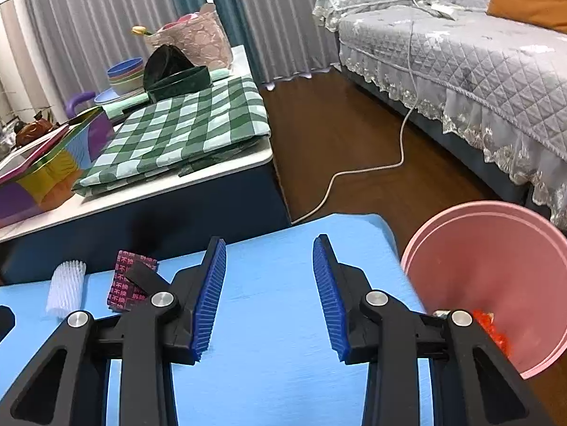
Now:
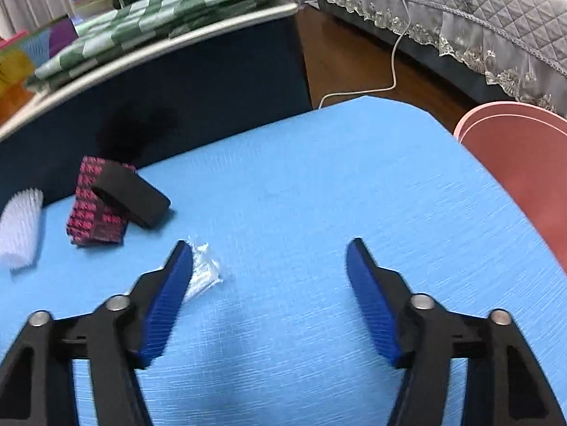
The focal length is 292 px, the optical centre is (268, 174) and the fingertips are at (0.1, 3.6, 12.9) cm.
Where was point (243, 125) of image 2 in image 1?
[237, 236]
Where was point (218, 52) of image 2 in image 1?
[214, 190]
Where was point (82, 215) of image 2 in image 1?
[118, 292]
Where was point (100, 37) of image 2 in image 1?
[129, 162]
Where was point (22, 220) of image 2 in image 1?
[70, 285]
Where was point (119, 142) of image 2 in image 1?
[143, 234]
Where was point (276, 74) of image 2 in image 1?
[258, 204]
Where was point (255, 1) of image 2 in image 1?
[240, 148]
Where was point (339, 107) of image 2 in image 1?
[310, 226]
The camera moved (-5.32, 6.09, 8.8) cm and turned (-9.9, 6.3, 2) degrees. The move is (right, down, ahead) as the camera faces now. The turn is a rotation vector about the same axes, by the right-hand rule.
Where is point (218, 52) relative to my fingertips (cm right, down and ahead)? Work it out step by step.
Match in image 1: (214, 190)
Lens distortion: too large to triangulate
Depth: about 21.0 cm
Right of the camera: about -3.9 cm
Down from the camera: about -9.5 cm
From the fingertips = (right, down, depth) - fingertips = (-3.9, -9.5, 21.0) - (0.1, 3.6, 12.9) = (-4.0, -13.1, 8.1) cm
Would closing now pinch that exact spot? no
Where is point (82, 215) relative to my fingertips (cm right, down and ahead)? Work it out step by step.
Match in image 1: (118, 292)
Lens distortion: too large to triangulate
Depth: about 19.7 cm
Right of the camera: about -14.9 cm
Down from the camera: about 3.3 cm
From the fingertips = (right, down, depth) - fingertips = (-14.9, 3.3, 19.7) - (0.1, 3.6, 12.9) = (-15.0, -0.3, 6.8) cm
Would closing now pinch that exact spot? no
